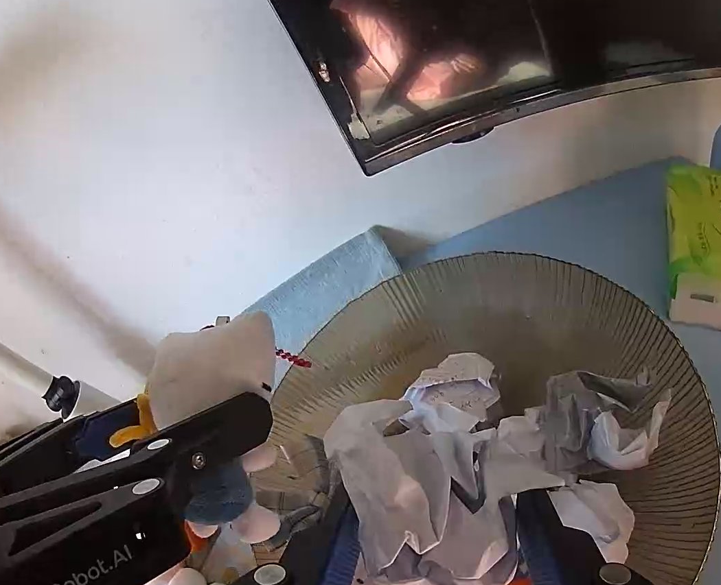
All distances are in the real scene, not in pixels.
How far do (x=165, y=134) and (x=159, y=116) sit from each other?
0.015 meters

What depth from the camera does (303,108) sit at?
0.961 ft

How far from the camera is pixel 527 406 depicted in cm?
25.2

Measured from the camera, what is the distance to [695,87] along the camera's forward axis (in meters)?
0.290

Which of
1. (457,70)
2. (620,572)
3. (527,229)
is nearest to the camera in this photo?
(620,572)

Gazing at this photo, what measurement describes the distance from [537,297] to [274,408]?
0.608 feet

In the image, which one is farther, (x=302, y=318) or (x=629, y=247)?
(x=302, y=318)

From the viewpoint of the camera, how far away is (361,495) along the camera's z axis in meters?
0.094

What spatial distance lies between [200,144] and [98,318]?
21.1cm

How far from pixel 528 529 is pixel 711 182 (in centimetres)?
32.7

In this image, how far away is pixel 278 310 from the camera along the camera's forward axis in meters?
0.412

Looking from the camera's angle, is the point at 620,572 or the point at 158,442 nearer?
the point at 620,572

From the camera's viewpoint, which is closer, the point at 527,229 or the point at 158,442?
the point at 158,442

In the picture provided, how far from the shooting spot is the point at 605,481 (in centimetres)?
17.8

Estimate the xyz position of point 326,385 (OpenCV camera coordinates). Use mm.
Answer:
(-24, 64, 291)

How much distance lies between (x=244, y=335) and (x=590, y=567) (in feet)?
0.443

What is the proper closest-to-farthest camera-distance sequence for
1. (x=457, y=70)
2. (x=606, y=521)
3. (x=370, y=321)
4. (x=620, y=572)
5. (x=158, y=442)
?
(x=620, y=572) < (x=158, y=442) < (x=606, y=521) < (x=457, y=70) < (x=370, y=321)

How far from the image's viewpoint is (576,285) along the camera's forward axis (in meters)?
0.228

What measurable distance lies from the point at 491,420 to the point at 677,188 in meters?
0.247

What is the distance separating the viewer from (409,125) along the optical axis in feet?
0.687

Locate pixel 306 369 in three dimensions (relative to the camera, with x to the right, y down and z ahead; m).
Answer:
(-0.037, 0.052, 0.285)

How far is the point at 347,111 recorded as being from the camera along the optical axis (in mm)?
200

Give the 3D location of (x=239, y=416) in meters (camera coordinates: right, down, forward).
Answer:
(-0.042, 0.040, 0.136)
